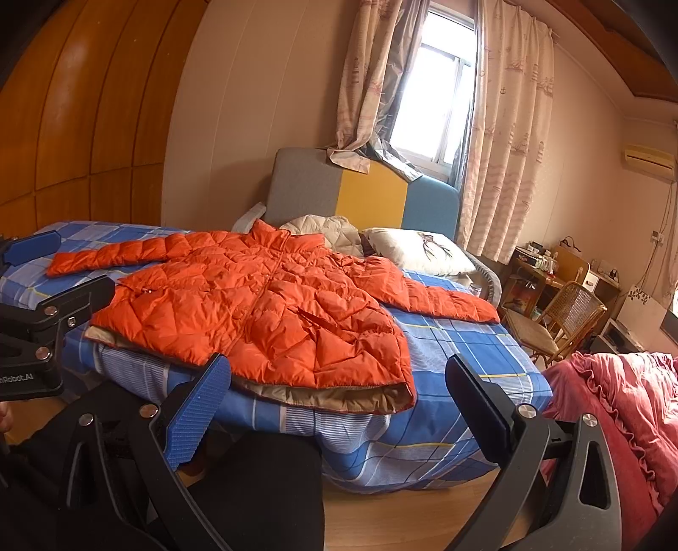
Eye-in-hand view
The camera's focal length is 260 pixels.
(1) Is the wicker chair at <555, 318> nearer the camera than the point at <444, 120>, or is it the reverse?
Solution: The wicker chair at <555, 318>
(2) How far away does the point at <550, 219> sit from the point where this was shot (metres)? No need to be exact.
Solution: 1.7 meters
(3) From where the camera is, is the point at <409, 124> the more distant one compared to the point at <405, 312>? True or false?
Solution: True
(4) Checking: how far is the point at <299, 198> from my camera right now (metres)? No need to be exact.
Solution: 1.4 meters
(5) camera to the point at <305, 390> longer than camera to the point at <443, 250>? True or false?
Solution: False
(6) Estimate, in the real 3D scene, the distance from the wicker chair at <555, 318> to the point at <443, 250>. Use metres. No need to be exact.
Solution: 0.8 meters
